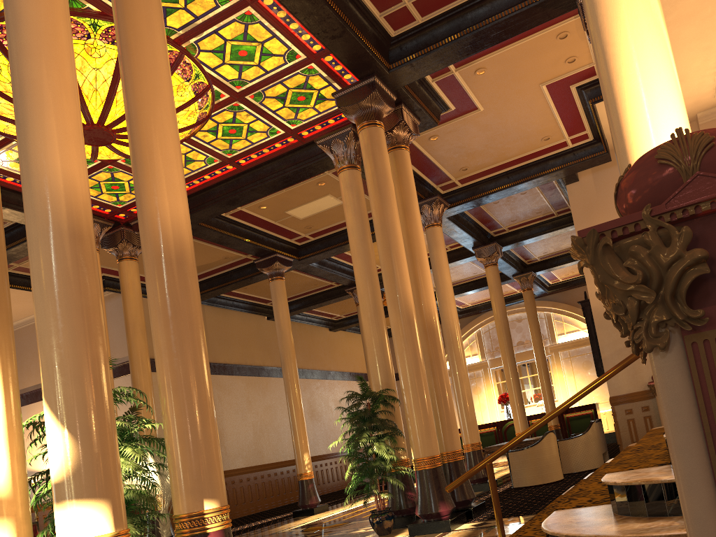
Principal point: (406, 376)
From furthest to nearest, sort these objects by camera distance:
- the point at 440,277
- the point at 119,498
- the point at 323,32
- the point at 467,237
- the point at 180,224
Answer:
the point at 467,237
the point at 440,277
the point at 323,32
the point at 180,224
the point at 119,498

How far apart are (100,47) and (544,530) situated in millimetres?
7013

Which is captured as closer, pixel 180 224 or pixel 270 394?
pixel 180 224

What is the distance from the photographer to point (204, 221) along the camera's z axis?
11.4 m

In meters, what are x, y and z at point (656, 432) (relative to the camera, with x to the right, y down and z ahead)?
(2.50, 0.55, 6.02)

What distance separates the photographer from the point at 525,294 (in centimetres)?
1969

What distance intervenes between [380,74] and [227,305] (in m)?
10.9

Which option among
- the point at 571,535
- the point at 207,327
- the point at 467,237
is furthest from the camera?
the point at 207,327

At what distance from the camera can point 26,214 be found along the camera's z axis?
3455 mm

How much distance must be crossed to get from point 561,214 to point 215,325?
992 cm

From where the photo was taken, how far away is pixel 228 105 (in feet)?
27.4

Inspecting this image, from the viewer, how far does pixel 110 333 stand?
49.5ft

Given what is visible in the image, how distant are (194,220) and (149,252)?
769 cm

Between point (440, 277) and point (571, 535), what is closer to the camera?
point (571, 535)

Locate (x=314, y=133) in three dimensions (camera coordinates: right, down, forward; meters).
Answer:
(-1.49, -3.83, 9.56)

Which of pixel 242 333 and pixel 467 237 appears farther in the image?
pixel 242 333

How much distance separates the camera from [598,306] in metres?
12.5

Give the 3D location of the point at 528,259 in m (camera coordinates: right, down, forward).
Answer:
(3.83, -3.71, 19.26)

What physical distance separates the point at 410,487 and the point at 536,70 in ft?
20.9

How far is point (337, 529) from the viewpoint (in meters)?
9.60

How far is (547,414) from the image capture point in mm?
5148

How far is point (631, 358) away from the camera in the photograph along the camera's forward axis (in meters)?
4.88

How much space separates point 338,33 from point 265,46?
3.36ft
